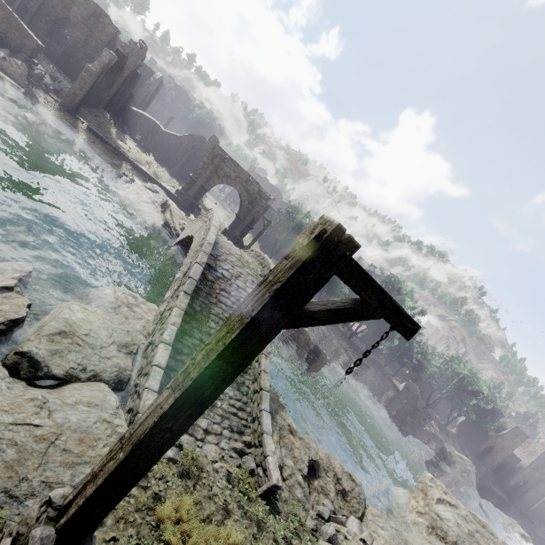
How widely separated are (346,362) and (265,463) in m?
28.9

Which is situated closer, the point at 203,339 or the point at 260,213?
the point at 203,339

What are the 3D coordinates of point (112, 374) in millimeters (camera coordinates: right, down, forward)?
(-3896, 2474, 6986)

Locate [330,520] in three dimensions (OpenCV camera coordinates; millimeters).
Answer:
(1766, 7569, 8719)

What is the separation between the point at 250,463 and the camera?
7.84 metres

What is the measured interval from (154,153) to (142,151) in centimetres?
251

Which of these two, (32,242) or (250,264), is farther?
(250,264)

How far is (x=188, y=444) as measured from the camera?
687 centimetres

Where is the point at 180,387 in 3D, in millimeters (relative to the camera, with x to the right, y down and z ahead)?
(-737, 922, 2295)

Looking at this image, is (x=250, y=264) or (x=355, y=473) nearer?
(x=250, y=264)

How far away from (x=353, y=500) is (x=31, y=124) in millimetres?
25601

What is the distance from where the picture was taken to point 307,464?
31.6ft

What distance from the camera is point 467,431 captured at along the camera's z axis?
57.8 metres

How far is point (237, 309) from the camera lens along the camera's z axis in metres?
2.32

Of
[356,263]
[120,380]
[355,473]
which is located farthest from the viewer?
[355,473]

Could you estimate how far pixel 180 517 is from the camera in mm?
5079

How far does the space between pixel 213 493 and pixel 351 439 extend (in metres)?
17.0

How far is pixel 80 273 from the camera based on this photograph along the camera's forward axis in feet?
37.5

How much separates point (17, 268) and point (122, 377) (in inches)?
165

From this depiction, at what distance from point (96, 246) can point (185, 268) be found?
19.8ft

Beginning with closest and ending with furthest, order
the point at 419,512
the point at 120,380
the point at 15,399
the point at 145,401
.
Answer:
1. the point at 15,399
2. the point at 145,401
3. the point at 120,380
4. the point at 419,512

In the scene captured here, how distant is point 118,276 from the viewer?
1347 centimetres

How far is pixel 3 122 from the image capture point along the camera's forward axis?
645 inches
